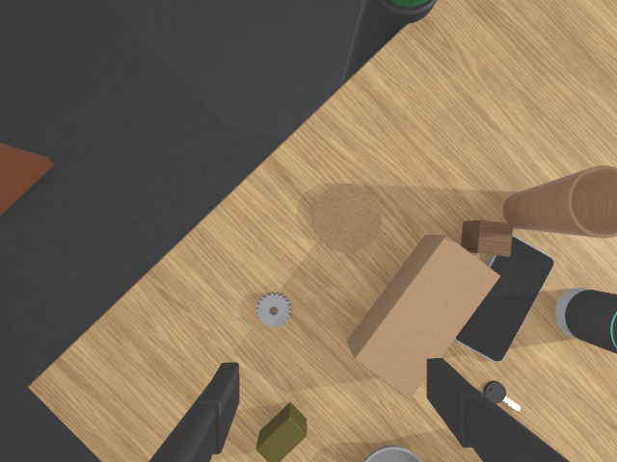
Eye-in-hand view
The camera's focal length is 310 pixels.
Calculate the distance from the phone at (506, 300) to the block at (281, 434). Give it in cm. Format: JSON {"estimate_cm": 31.4}
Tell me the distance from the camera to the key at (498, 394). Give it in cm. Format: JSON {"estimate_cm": 38.5}
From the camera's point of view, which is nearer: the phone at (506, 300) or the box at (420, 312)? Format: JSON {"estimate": "box"}
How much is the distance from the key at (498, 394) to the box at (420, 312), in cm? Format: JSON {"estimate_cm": 17.6}
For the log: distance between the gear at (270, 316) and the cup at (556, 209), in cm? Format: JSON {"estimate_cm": 32.2}
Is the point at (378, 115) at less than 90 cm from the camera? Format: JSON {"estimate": true}
